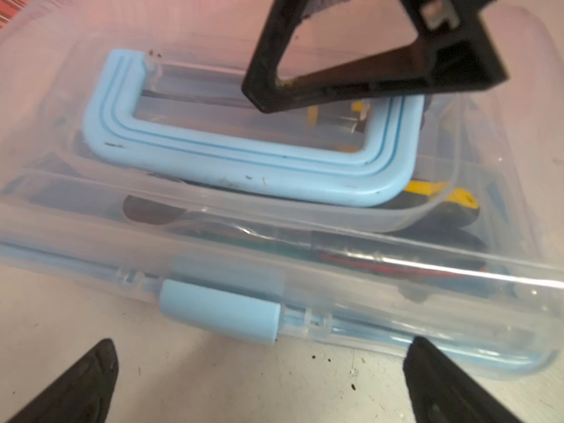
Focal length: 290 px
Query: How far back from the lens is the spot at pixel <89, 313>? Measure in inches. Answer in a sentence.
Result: The spot at pixel <89, 313> is at a depth of 7.4 in.
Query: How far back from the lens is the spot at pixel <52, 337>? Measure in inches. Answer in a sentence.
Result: The spot at pixel <52, 337> is at a depth of 7.1 in.
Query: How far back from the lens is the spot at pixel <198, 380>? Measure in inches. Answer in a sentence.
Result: The spot at pixel <198, 380> is at a depth of 6.9 in.
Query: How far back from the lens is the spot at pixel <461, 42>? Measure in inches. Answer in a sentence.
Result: The spot at pixel <461, 42> is at a depth of 3.0 in.
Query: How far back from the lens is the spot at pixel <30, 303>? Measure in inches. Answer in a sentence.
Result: The spot at pixel <30, 303> is at a depth of 7.4 in.
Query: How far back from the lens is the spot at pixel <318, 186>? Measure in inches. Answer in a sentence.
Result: The spot at pixel <318, 186> is at a depth of 3.9 in.
